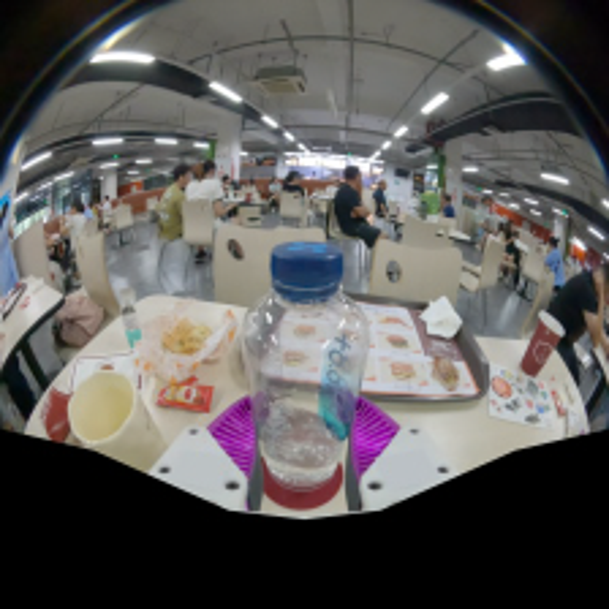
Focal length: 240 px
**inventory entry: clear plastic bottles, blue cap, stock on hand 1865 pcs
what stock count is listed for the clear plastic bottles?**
1865 pcs

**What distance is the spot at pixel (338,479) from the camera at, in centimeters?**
19.4 centimetres

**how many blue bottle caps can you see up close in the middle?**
just one

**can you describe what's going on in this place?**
it looks like a busy cafeteria or fast food place, with people sitting at tables under long ceiling lights. up close there's a table with a clear plastic bottle, a tray, some cups and some food in a wrapper.

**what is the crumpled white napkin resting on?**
it's on the dark serving tray at the right side of the table.

